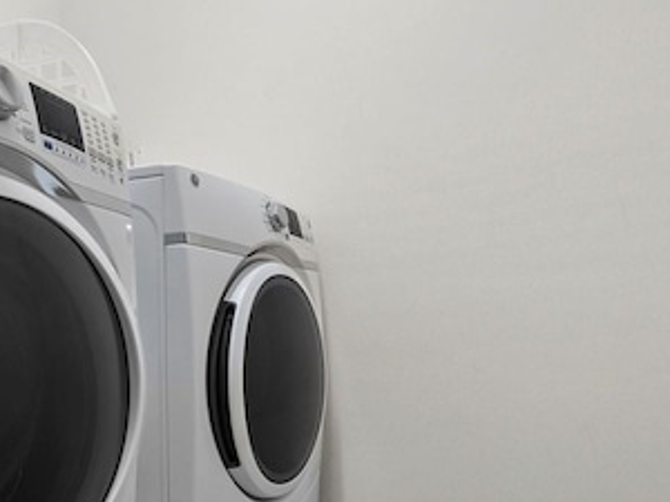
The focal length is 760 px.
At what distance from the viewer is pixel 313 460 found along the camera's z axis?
1720 mm

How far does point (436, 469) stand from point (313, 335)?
0.44 m

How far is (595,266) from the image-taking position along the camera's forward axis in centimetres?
176

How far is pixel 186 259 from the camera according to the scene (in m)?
1.31

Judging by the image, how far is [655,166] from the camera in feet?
5.75

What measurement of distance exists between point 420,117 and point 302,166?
12.3 inches

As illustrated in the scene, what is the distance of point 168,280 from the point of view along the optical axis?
131 cm

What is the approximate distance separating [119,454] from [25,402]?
0.19 meters

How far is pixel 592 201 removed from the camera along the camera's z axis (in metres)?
1.78

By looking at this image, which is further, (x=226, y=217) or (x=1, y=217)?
(x=226, y=217)

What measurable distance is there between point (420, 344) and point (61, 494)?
1113 mm

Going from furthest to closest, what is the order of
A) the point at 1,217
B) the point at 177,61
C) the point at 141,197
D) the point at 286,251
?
the point at 177,61 > the point at 286,251 > the point at 141,197 > the point at 1,217

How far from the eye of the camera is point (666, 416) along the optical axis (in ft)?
5.53

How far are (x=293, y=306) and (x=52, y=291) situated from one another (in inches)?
31.5

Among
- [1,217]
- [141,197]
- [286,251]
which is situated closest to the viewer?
[1,217]

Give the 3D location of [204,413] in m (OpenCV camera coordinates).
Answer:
(-0.23, 0.29, 1.31)

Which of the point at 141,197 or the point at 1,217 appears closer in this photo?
the point at 1,217

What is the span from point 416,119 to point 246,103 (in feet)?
1.47

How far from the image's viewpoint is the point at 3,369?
809 millimetres

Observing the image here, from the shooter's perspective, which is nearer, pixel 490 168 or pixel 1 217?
pixel 1 217

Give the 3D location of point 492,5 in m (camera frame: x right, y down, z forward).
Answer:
(0.36, -0.56, 1.89)

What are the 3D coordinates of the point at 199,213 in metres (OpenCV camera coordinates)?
(-0.24, -0.07, 1.37)

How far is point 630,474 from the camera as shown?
1.69 m
